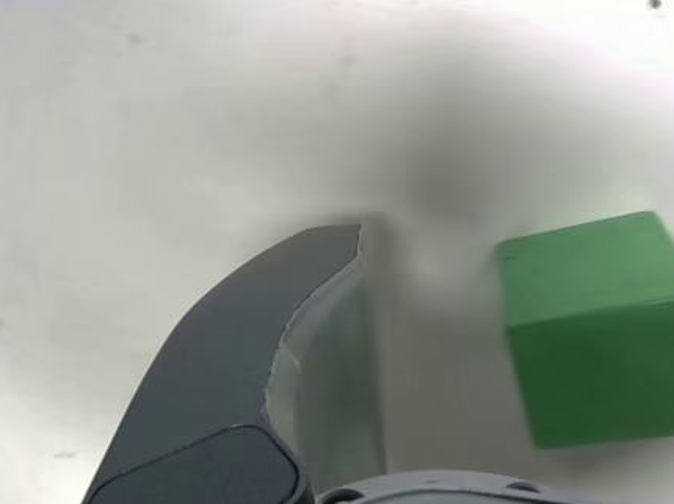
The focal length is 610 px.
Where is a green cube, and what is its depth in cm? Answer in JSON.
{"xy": [604, 327], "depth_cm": 12.7}
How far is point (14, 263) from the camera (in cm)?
19.5
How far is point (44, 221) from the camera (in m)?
0.184
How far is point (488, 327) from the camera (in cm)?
17.9
